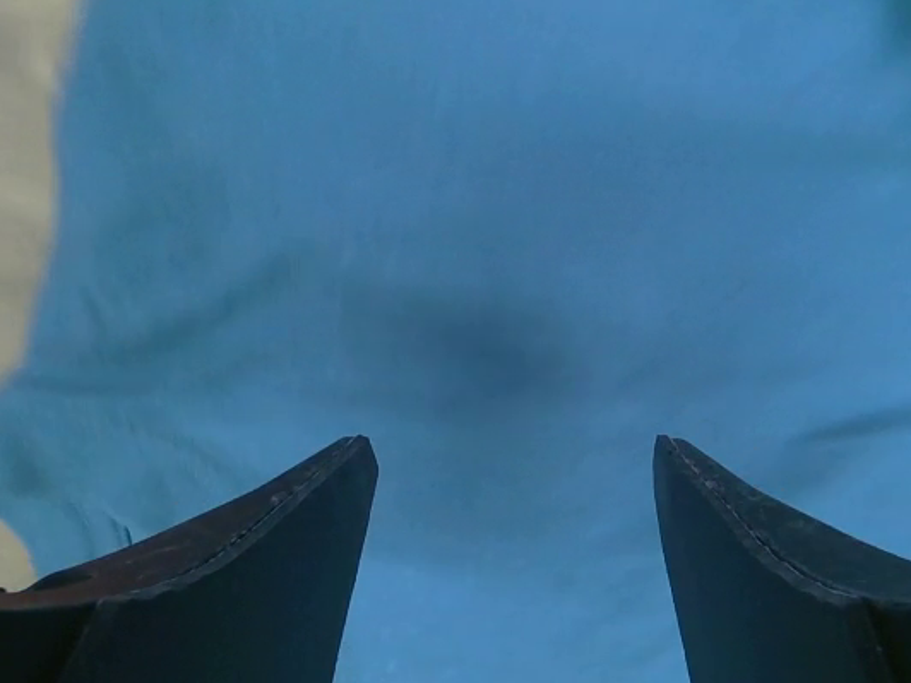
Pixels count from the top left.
<question>What is the remaining forward travel for the fingers to reach the cloth @ x=518, y=266?</question>
<answer>0.059 metres</answer>
